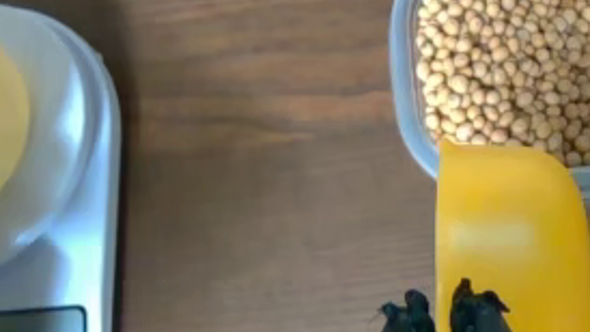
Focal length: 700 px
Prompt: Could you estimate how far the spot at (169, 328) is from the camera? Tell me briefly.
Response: 36.4 centimetres from the camera.

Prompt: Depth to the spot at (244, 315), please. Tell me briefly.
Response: 35.5 centimetres from the camera.

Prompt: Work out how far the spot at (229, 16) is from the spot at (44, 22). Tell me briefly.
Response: Around 9.3 centimetres.

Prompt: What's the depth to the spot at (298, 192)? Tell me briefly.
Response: That's 36.2 centimetres.

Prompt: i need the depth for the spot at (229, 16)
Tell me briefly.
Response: Roughly 39.7 centimetres from the viewpoint.

